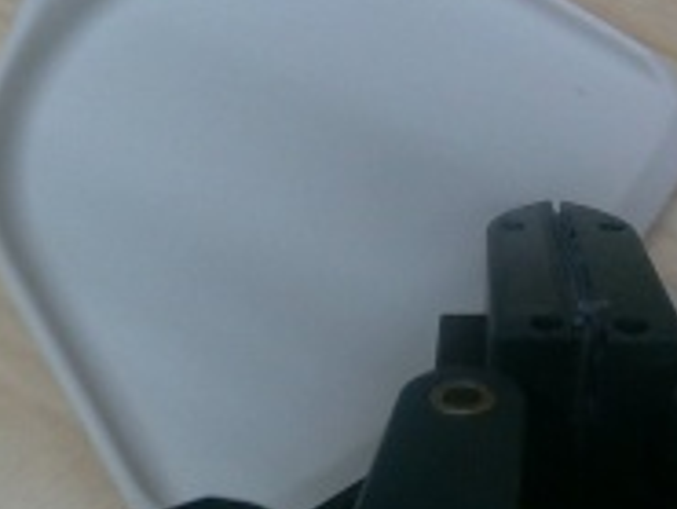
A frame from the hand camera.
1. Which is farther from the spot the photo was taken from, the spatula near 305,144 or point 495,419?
The spatula near 305,144.
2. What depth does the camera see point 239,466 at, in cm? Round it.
9cm.
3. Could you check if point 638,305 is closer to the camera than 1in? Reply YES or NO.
NO.
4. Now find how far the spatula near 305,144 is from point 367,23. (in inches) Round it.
1in.
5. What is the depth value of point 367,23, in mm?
143mm.
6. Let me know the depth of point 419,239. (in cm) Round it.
10cm.
